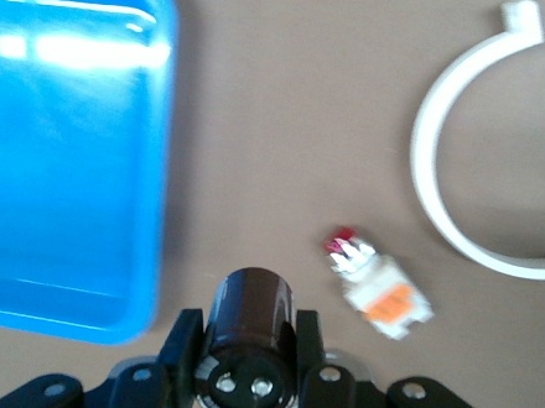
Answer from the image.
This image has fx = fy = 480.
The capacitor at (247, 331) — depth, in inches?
That's 5.4 inches.
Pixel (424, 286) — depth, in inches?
That's 13.8 inches.
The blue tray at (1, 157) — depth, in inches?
That's 14.2 inches.
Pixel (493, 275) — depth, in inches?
That's 13.5 inches.
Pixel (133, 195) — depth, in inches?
That's 14.0 inches.
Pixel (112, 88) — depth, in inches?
That's 13.3 inches.
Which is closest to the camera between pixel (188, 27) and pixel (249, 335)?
I'd say pixel (249, 335).
